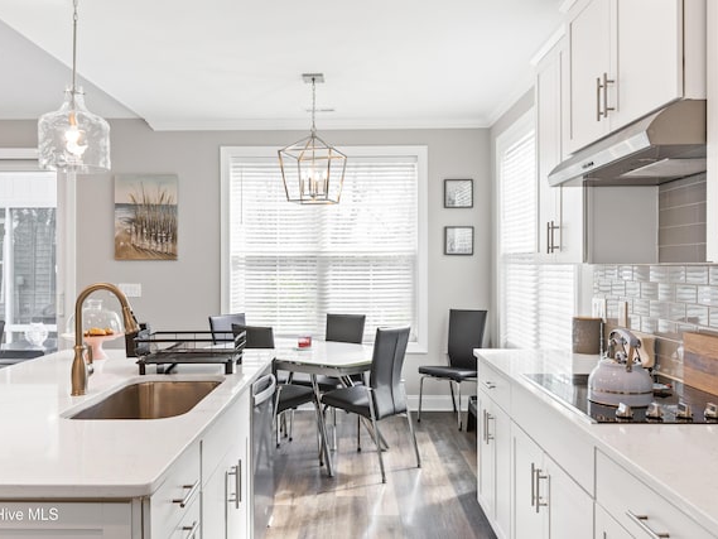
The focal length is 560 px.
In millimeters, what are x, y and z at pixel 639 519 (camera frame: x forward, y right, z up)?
(1261, 620, -553)

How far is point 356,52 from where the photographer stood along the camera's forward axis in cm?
338

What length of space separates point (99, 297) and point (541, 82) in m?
4.09

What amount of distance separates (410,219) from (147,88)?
2453 mm

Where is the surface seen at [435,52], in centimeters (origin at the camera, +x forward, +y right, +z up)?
(341, 46, 131)

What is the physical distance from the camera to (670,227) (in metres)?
2.35

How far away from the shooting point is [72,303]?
16.8ft

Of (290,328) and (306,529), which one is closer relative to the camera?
(306,529)

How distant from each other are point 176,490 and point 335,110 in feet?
12.7

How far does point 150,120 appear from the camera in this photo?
4957 mm

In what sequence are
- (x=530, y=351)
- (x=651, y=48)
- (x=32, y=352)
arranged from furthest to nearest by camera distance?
(x=32, y=352) → (x=530, y=351) → (x=651, y=48)

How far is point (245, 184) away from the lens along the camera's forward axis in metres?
5.16

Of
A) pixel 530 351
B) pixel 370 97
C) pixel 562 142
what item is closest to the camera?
pixel 562 142

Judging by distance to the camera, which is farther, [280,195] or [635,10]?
[280,195]

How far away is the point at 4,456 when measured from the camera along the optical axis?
121 cm

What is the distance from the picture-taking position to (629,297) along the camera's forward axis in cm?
268

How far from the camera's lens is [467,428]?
4.51 metres

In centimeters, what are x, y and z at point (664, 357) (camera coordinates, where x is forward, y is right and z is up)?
(232, 124, -36)

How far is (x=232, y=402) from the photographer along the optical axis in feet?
5.93

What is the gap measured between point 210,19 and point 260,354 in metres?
1.75

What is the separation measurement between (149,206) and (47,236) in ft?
3.26

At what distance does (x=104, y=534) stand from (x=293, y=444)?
3.14 m

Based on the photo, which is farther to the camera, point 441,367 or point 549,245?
point 441,367
